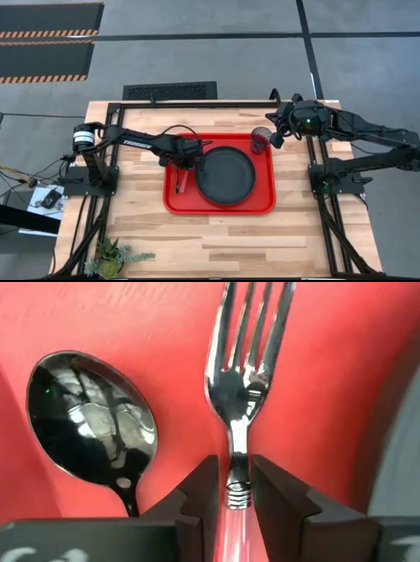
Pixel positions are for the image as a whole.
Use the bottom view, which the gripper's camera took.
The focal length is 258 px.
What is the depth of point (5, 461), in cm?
8.6
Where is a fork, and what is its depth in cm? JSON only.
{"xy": [241, 395], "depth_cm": 9.7}
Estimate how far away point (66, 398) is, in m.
0.081
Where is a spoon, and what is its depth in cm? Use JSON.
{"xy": [94, 427], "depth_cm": 8.4}
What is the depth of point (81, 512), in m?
0.104
